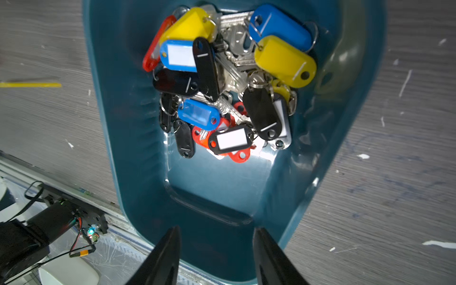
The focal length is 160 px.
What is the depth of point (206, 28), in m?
0.12
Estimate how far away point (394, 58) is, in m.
0.11
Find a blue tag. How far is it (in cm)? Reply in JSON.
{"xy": [269, 21], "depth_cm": 11.0}
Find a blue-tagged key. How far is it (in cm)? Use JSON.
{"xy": [176, 50], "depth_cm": 12.7}
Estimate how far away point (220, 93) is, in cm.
14.2
